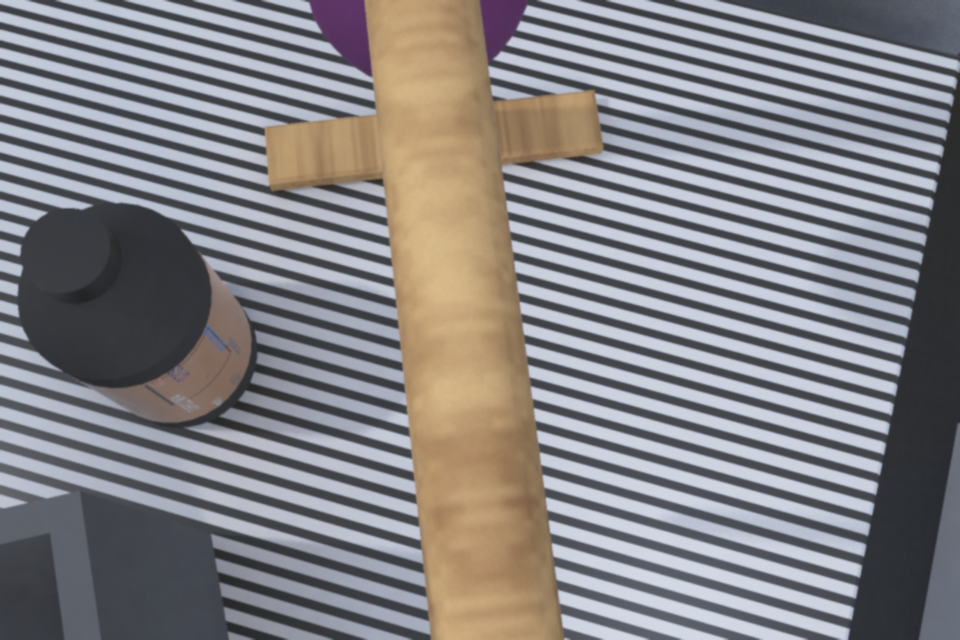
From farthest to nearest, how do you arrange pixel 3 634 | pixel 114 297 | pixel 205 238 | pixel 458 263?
pixel 205 238
pixel 3 634
pixel 114 297
pixel 458 263

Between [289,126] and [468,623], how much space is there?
1.333 ft

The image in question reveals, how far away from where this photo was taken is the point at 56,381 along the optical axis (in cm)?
52.8

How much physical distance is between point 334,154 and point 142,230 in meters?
0.14

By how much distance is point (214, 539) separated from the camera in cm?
50.9

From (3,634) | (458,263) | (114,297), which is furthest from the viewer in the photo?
(3,634)

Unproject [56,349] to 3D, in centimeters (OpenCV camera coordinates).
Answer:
(-15.3, 1.1, 41.4)

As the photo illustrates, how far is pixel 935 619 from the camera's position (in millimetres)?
1142

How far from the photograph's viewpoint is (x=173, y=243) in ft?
1.39

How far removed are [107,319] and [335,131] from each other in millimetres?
181

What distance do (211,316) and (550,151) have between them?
18.8cm

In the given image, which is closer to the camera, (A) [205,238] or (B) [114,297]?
(B) [114,297]

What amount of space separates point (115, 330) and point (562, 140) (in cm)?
23.6

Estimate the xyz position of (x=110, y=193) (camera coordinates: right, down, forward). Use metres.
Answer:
(-0.178, -0.061, 0.552)

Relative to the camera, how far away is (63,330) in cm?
40.6

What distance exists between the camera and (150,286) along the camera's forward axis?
1.340 ft

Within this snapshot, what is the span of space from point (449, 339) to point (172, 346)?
258 mm

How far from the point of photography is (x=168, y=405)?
474 mm

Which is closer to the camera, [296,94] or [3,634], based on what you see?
[3,634]

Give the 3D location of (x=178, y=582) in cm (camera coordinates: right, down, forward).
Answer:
(-11.5, 10.0, 43.6)

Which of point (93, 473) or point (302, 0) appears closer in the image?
point (93, 473)

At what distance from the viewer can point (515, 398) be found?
18.7cm

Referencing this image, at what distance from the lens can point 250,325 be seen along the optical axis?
0.53 m
